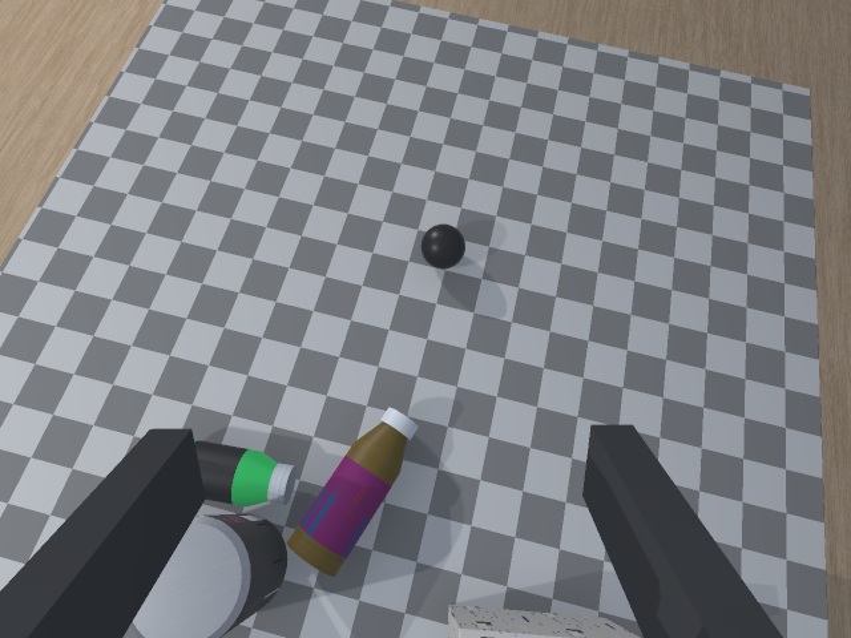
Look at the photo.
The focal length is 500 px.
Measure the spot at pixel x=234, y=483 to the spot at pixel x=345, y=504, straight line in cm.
~8.6 cm
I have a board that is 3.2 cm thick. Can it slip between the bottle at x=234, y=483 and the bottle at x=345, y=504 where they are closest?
no
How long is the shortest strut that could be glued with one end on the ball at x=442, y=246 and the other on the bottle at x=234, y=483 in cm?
~21.6 cm
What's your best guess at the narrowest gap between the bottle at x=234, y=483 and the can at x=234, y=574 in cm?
~0.5 cm
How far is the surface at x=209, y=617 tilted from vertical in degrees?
~90°
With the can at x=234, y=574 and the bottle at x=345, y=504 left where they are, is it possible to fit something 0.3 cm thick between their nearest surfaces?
yes
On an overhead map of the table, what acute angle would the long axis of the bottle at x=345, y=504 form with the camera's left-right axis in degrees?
~58°
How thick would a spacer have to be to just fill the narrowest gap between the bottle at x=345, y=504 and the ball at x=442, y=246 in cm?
~14.1 cm
